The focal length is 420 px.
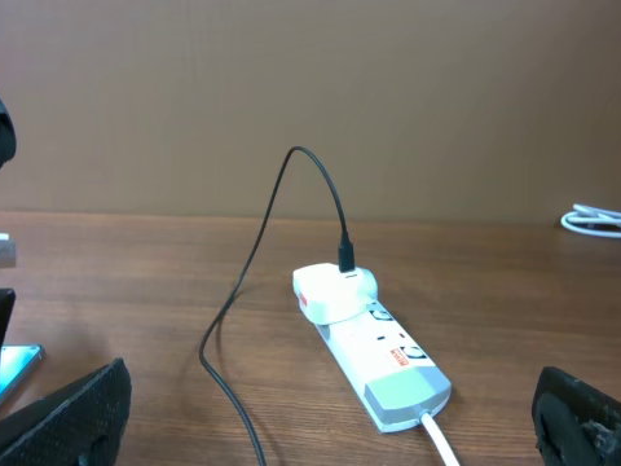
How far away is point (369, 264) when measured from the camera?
0.523 meters

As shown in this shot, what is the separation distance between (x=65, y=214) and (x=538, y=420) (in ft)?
2.421

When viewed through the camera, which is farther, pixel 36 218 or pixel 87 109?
pixel 36 218

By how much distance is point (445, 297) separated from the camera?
0.454 meters

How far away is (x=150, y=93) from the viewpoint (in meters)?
0.598

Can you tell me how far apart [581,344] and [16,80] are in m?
0.777

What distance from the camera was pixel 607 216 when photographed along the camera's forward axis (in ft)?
1.920

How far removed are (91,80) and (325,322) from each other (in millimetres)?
488

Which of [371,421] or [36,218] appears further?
[36,218]

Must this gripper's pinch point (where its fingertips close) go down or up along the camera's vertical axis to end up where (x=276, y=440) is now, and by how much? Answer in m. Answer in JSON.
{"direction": "down", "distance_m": 0.113}

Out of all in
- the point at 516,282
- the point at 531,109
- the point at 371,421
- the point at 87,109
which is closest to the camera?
the point at 371,421

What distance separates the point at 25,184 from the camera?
682 millimetres

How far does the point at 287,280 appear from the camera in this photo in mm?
491

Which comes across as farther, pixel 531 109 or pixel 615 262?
pixel 531 109

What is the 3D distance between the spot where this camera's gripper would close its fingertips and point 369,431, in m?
0.238

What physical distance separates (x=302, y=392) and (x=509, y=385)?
6.72 inches

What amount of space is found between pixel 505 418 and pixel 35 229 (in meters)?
0.653

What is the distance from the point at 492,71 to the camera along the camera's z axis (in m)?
0.539

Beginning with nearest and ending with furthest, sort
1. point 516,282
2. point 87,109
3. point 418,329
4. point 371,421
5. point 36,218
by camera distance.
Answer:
1. point 371,421
2. point 418,329
3. point 516,282
4. point 87,109
5. point 36,218

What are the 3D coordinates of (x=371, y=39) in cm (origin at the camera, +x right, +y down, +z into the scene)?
(8.0, -25.0, 53.7)

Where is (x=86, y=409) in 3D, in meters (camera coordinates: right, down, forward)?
(-0.042, 0.033, 0.081)

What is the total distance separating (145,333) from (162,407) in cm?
10.1

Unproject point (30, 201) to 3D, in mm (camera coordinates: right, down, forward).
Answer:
(-449, -51, 694)

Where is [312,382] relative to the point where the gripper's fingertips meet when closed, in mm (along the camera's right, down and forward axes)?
(-3, 89, 253)

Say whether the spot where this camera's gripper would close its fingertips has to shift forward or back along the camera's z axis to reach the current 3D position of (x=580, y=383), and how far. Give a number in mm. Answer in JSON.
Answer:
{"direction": "back", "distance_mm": 17}

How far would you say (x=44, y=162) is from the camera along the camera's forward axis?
0.662 metres

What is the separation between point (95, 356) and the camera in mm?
383
